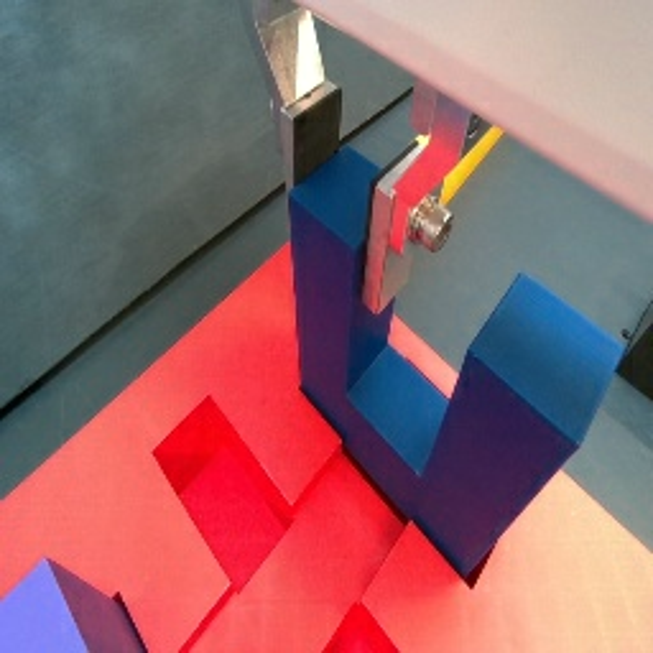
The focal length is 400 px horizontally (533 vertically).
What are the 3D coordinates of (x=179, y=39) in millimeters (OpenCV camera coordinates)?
(-107, -168, 306)

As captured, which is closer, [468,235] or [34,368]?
[34,368]

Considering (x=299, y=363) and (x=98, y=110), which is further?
(x=98, y=110)

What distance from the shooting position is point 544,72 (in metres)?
0.06

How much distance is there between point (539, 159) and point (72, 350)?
1.413ft

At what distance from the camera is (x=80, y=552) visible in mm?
169

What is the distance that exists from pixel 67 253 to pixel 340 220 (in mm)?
225

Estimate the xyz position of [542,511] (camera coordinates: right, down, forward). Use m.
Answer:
(0.100, 0.061, 0.177)

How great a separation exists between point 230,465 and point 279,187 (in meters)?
0.21

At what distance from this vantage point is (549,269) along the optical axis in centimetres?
32.1

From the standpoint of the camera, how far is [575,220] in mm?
348

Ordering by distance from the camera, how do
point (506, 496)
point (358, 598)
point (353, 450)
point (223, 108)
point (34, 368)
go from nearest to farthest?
point (506, 496) < point (358, 598) < point (353, 450) < point (34, 368) < point (223, 108)

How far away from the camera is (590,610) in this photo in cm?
15.9

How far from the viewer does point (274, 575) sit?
0.569 feet

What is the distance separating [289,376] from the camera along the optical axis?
21.0 cm

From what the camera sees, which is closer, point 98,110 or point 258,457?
point 258,457

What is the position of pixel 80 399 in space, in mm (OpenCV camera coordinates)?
(-159, 35, 265)

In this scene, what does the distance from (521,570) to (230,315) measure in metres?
0.17

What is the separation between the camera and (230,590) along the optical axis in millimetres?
168

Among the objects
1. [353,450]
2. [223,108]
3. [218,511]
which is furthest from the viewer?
[223,108]

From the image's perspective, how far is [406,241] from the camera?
123 millimetres

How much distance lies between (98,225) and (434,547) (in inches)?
10.42

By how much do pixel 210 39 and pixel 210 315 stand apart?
19.3 cm
